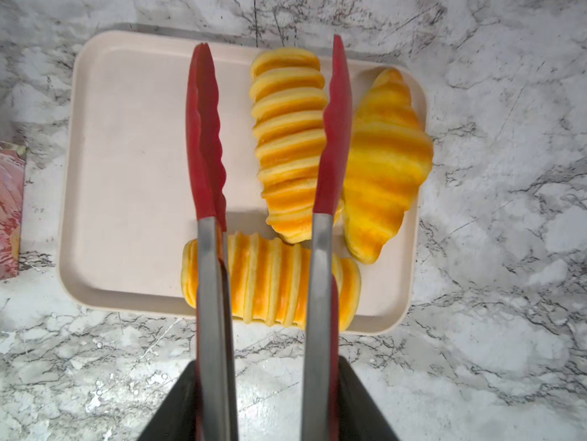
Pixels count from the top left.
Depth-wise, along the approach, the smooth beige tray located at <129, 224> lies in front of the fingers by 16 centimeters.
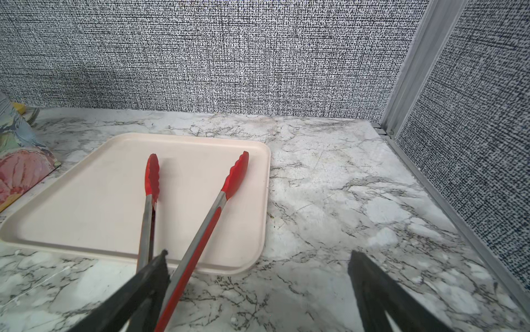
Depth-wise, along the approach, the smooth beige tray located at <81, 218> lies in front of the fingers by 12 centimeters.
